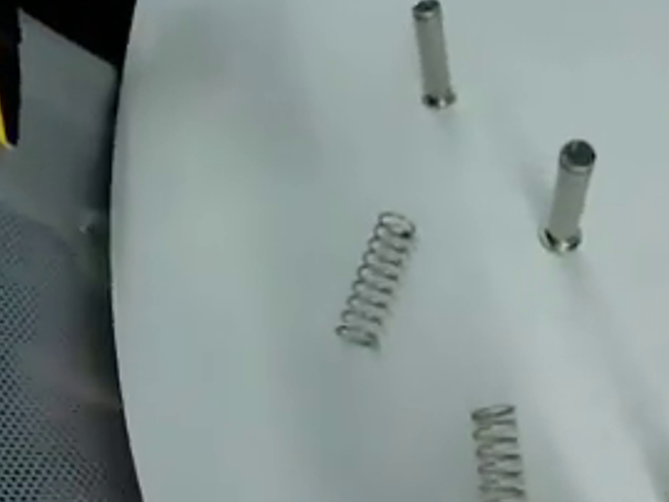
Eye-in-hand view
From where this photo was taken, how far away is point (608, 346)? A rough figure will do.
17 cm
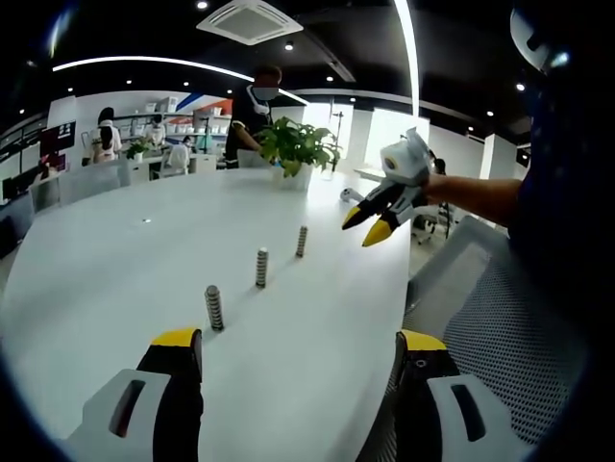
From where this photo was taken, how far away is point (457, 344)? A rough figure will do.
15 cm
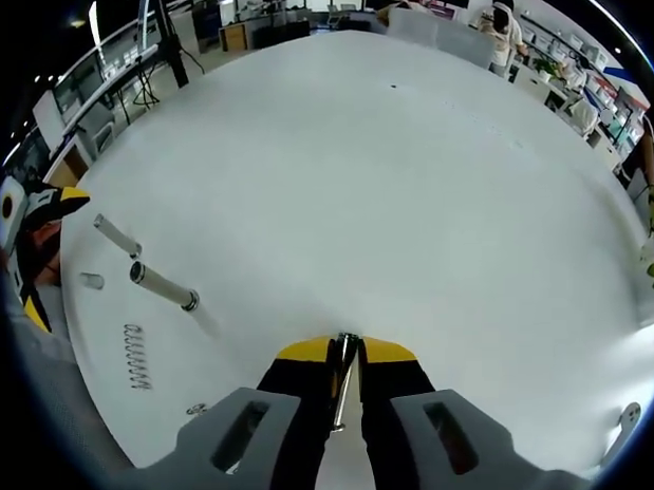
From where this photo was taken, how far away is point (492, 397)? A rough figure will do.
9 cm
